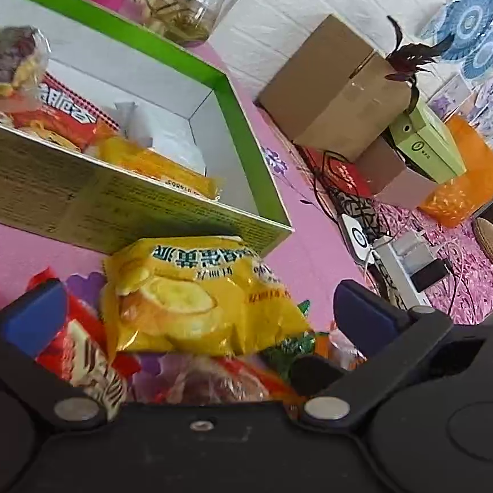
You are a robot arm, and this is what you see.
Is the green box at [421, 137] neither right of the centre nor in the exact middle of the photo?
no

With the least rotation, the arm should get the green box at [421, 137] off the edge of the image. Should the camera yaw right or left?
left

